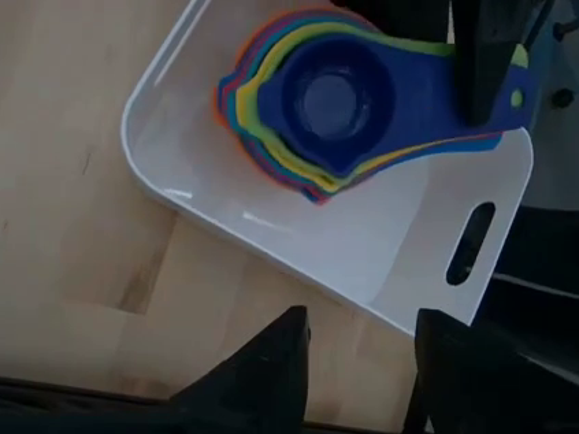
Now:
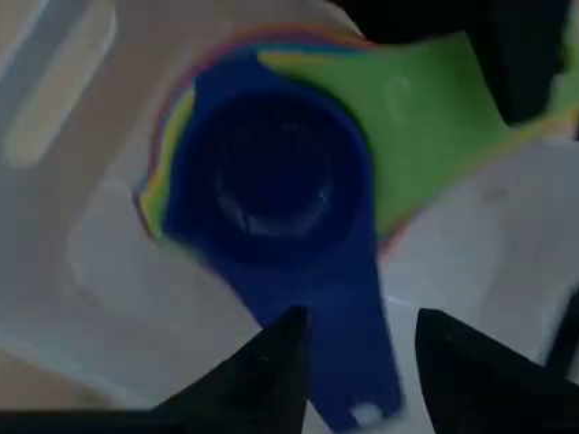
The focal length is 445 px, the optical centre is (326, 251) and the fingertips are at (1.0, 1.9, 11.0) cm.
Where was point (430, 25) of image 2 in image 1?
[420, 32]
